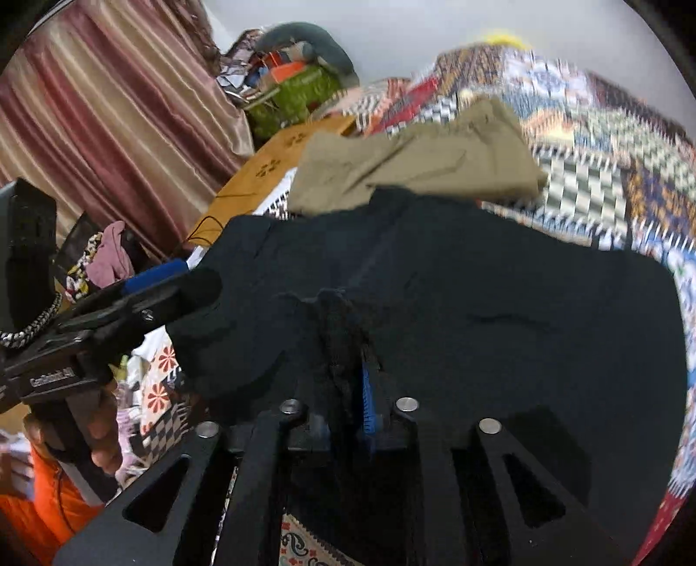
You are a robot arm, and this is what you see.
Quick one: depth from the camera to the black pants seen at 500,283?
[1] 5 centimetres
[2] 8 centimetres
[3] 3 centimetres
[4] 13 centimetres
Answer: 4
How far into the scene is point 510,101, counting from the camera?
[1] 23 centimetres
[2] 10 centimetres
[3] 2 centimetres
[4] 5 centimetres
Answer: 1
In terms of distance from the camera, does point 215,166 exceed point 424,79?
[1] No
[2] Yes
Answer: 2
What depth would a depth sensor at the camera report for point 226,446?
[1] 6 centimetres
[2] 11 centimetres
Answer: 1
